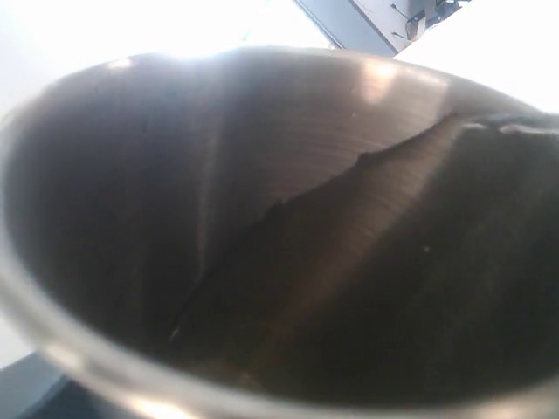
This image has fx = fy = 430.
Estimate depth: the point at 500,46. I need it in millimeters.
about 492 millimeters
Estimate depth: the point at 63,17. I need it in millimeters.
about 1351 millimeters
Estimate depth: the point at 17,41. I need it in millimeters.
about 1279 millimeters
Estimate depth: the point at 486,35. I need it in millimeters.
about 532 millimeters
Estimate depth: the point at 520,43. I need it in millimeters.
about 466 millimeters
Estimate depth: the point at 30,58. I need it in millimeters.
about 1281 millimeters
